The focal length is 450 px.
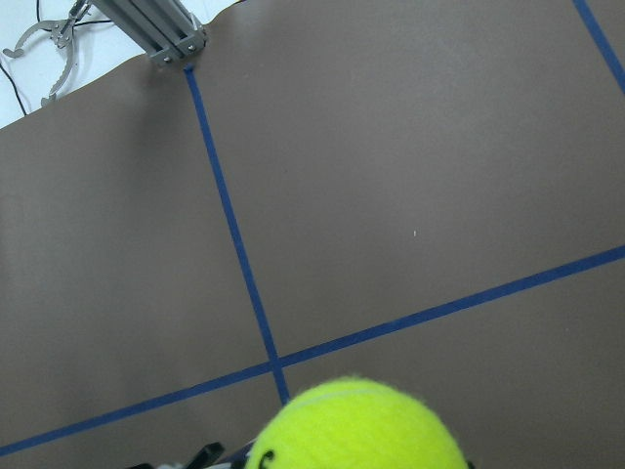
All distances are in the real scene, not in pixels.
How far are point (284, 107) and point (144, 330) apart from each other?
289mm

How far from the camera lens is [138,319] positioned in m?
0.50

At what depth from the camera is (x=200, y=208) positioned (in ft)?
1.65

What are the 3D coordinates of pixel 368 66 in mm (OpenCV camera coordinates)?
(59, -175, 475)

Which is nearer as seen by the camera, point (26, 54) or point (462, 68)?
point (462, 68)

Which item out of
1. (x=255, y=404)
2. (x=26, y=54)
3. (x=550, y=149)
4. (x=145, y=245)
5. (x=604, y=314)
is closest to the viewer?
(x=604, y=314)

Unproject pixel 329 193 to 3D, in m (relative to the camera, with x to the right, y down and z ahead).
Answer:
(0.017, -0.040, 0.463)

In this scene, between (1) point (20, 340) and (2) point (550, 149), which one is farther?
(1) point (20, 340)

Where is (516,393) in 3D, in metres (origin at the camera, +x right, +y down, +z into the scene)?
(0.175, 0.138, 0.386)

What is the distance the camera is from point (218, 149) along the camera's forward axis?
508 mm

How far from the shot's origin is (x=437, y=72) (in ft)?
1.49

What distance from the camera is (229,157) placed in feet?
1.65

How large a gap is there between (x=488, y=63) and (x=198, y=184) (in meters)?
0.33

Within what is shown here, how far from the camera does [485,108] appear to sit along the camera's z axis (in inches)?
17.12

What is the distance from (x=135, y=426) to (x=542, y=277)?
17.03 inches

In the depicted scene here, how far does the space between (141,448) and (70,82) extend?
572mm

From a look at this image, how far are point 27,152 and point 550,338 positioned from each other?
639 millimetres

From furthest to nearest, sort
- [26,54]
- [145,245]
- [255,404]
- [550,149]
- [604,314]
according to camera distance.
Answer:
[26,54]
[145,245]
[255,404]
[550,149]
[604,314]

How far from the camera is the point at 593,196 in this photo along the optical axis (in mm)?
396

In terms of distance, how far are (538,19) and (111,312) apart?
1.776 ft

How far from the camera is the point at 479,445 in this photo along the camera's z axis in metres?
0.39

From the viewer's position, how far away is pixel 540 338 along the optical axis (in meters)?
0.39

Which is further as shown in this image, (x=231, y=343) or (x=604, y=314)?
(x=231, y=343)
